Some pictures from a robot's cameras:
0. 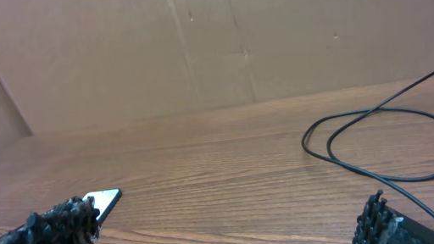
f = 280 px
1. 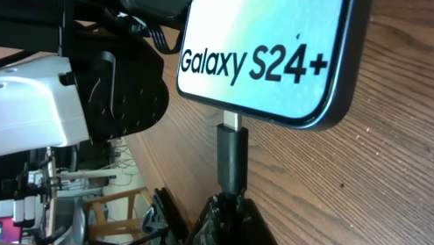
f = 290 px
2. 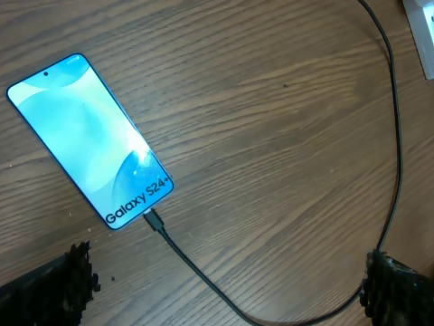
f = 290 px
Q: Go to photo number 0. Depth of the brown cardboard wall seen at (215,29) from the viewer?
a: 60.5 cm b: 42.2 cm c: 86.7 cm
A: a: 60.5 cm
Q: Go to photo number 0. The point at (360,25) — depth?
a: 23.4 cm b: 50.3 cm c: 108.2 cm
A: b: 50.3 cm
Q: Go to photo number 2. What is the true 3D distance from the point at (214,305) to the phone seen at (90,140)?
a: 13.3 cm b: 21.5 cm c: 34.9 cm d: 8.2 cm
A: b: 21.5 cm
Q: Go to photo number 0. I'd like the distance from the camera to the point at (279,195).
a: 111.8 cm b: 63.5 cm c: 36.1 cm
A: c: 36.1 cm
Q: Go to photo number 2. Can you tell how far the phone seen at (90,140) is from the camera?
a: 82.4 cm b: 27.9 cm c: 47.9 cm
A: b: 27.9 cm
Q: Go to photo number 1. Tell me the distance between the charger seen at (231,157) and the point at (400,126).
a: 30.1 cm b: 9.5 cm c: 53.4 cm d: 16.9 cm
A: d: 16.9 cm
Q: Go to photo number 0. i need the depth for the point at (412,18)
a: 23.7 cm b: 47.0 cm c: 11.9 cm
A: b: 47.0 cm
